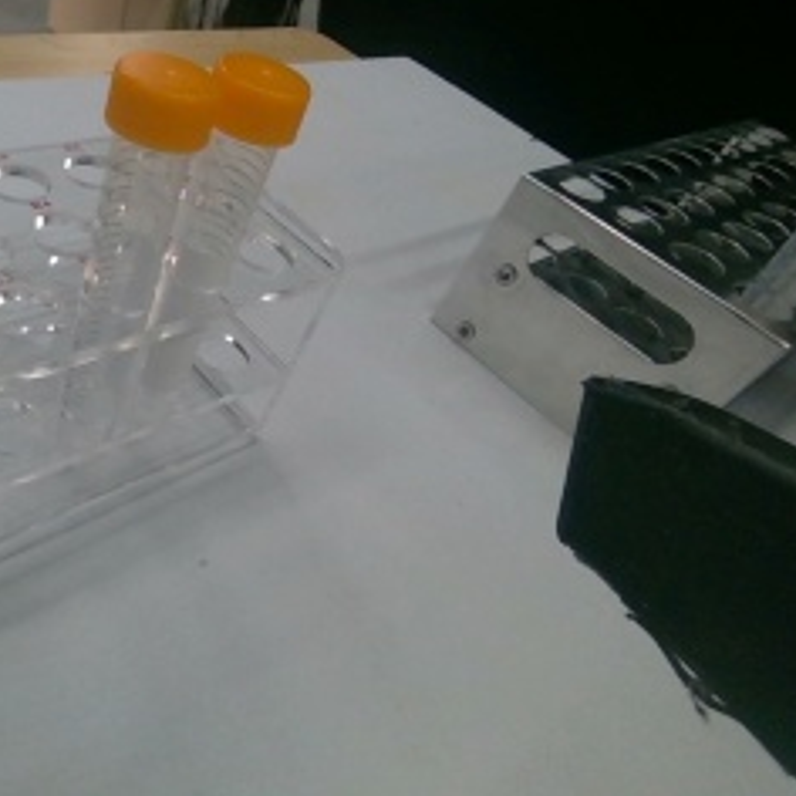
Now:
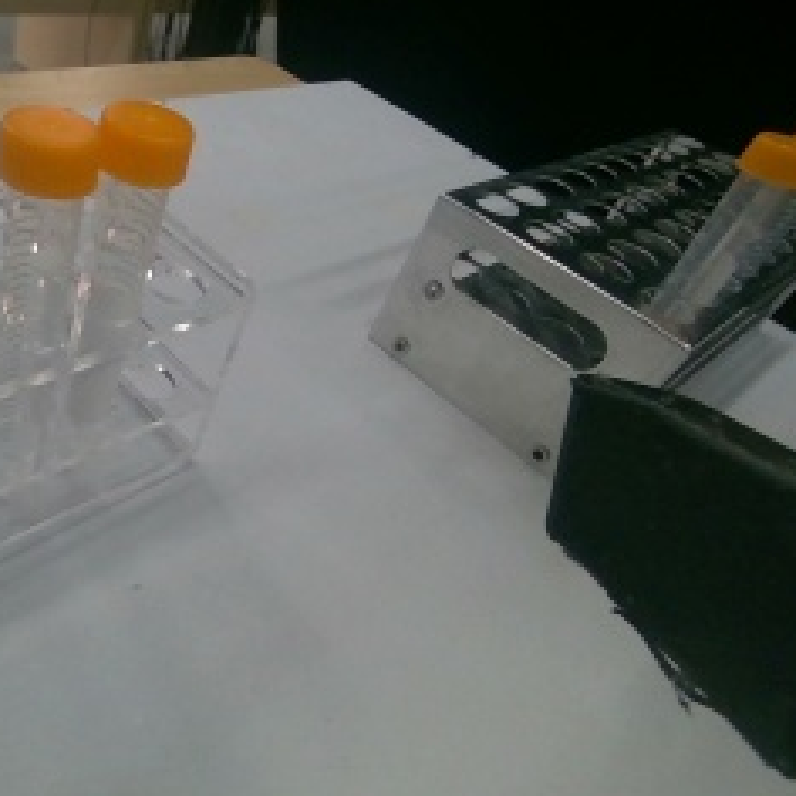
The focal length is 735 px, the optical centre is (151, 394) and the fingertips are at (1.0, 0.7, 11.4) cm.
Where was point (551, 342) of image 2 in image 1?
[629, 333]
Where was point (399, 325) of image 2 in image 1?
[465, 309]
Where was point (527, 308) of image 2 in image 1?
[604, 298]
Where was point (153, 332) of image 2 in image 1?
[241, 301]
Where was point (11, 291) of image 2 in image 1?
[100, 251]
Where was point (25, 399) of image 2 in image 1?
[103, 365]
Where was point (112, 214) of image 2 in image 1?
[210, 174]
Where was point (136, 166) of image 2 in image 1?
[249, 123]
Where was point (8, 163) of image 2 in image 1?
[121, 113]
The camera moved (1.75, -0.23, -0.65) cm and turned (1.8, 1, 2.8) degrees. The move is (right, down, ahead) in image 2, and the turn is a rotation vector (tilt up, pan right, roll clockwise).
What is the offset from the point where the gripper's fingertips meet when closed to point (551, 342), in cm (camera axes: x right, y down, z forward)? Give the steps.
Match in image 1: (629, 333)
Lens distortion: small
Without the rotation = (629, 333) rotated by (-1.8, -1, -2.8) degrees = (607, 334)
Disparity in x = 607 - 551 = 56 px
Pixels from centre = 607 - 151 = 456 px
Depth = (focal length * move right - pixels from centre * move ahead) / disparity = (735 * 1.75 - 456 * (-0.65)) / 56 = (1286.25 - (-296.4)) / 56 = 1582.65 / 56 = 28.3 cm
Right of the camera = (x - centre x) * depth / focal length = (551 - 151) * 28.3 / 735 = 15.4 cm
Down from the camera = (y - centre y) * depth / focal length = (342 - 394) * 28.3 / 735 = -2.0 cm
From the fingertips = (right, down, depth) - fingertips = (15.4, -2.0, 28.3) - (1.0, 0.7, 11.4) = (14.4, -2.7, 16.9) cm
Between the fingers? no
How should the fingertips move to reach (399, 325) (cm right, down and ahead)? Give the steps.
Match in image 1: (465, 309)
Lens distortion: small
Without the rotation = (465, 309) rotated by (-1.8, -1, -2.8) degrees = (445, 318)
Disparity in x = 445 - 399 = 46 px
Pixels from centre = 445 - 151 = 294 px
Depth = (focal length * move right - pixels from centre * move ahead) / disparity = (735 * 1.75 - 294 * (-0.65)) / 46 = (1286.25 - (-191.1)) / 46 = 1477.35 / 46 = 32.1 cm
Right of the camera = (x - centre x) * depth / focal length = (399 - 151) * 32.1 / 735 = 10.8 cm
Down from the camera = (y - centre y) * depth / focal length = (325 - 394) * 32.1 / 735 = -3.0 cm
From the fingertips = (right, down, depth) - fingertips = (10.8, -3.0, 32.1) - (1.0, 0.7, 11.4) = (9.8, -3.7, 20.7) cm
Between the fingers? no
